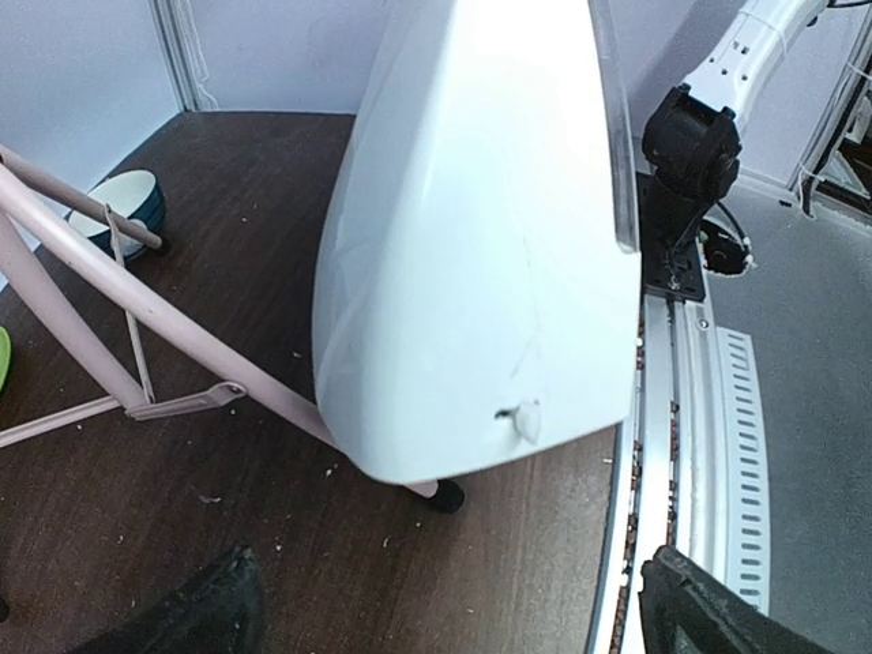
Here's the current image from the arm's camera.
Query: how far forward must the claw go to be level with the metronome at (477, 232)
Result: 5.2 cm
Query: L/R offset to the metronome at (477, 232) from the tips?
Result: 0.6 cm to the right
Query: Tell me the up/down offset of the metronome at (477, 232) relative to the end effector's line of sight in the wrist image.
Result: 6.5 cm up
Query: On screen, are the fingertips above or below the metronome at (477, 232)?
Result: below
